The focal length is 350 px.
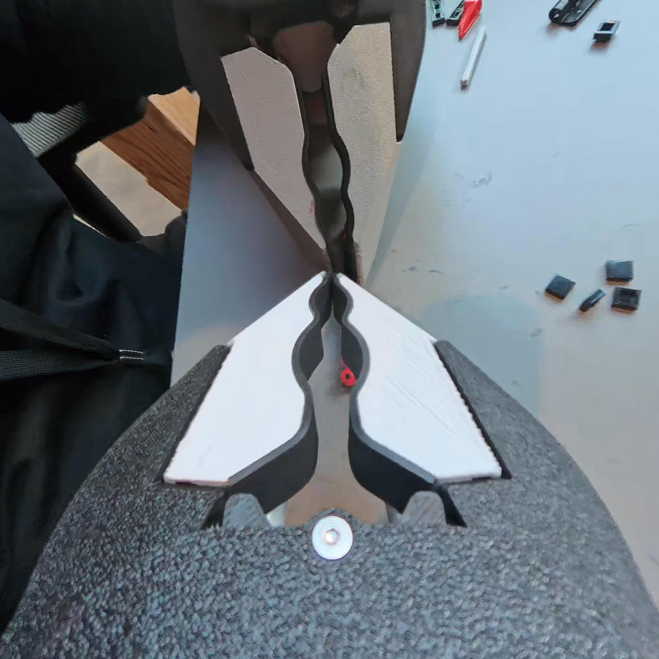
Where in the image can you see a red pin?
(346, 375)

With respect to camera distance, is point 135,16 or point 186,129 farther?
point 186,129

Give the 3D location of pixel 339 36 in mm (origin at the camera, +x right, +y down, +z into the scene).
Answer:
(4, -120, 138)

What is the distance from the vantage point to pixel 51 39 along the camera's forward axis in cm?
25.3

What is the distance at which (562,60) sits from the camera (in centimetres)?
16.9

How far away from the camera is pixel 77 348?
8.25 inches

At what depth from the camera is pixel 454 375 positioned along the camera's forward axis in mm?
86

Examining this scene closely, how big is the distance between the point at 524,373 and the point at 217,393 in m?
0.119

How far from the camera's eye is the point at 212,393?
82mm

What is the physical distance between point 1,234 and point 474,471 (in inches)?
10.89

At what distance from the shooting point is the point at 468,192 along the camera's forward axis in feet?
0.556

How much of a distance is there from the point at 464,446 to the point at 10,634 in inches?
2.90

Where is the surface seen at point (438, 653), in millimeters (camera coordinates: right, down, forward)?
(13, 38, 43)

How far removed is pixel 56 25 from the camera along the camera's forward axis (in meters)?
0.244

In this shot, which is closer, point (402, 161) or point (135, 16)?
point (402, 161)

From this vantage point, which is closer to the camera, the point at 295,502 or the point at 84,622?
the point at 84,622

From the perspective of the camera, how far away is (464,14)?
194mm

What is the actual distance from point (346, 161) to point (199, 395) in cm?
11.2
